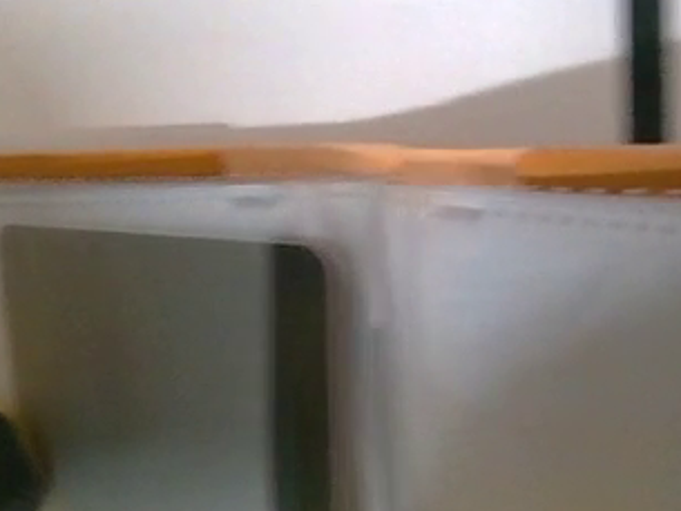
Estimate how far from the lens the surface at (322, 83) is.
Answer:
9.5 cm.
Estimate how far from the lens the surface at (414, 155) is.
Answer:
8.8 cm.
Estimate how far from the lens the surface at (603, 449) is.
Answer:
6.8 cm.
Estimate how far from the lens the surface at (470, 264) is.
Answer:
7.4 cm.
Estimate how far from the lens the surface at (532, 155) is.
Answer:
7.8 cm.
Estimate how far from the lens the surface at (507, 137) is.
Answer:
8.3 cm.
